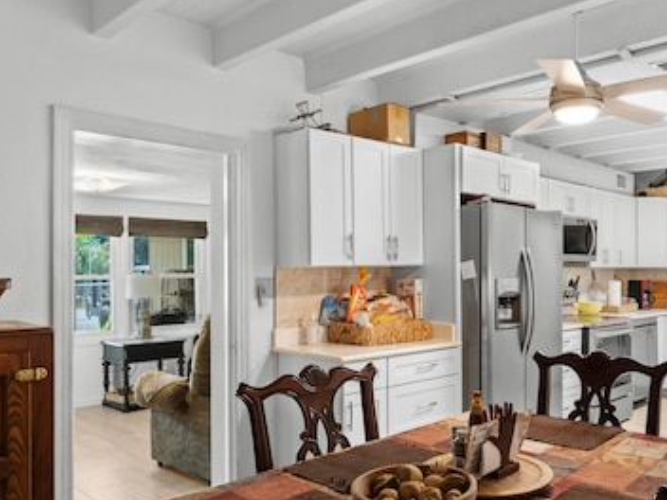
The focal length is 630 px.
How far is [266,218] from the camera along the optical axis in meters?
3.83

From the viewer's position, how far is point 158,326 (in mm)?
7752

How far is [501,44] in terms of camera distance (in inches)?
140

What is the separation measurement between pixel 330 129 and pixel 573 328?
2.71 m

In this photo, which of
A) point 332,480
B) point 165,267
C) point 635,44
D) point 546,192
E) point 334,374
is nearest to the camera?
point 332,480

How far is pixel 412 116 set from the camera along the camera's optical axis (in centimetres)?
441

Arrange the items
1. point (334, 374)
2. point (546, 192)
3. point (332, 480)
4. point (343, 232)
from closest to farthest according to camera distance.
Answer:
point (332, 480) < point (334, 374) < point (343, 232) < point (546, 192)

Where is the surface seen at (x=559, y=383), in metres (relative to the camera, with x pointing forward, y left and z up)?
(4.35, -1.63, -0.96)

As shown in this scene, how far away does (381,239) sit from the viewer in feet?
13.4

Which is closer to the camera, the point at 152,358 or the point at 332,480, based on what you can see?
the point at 332,480

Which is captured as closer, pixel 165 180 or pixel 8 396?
pixel 8 396

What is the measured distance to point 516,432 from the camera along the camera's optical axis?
5.29ft

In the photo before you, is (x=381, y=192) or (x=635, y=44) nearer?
(x=635, y=44)

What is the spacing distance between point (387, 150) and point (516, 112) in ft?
3.96

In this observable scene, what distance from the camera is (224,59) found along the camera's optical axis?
138 inches

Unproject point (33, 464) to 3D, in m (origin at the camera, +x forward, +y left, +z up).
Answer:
(2.51, 1.10, -0.81)

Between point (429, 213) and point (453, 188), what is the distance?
26 cm

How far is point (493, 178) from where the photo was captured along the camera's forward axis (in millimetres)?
4410

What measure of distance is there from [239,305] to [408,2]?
1833mm

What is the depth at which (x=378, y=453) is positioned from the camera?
6.41 ft

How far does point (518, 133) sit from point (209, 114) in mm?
1648

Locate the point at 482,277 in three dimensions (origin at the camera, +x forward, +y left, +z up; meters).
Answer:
(4.08, -0.98, -0.18)

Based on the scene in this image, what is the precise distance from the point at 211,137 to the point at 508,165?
7.02ft
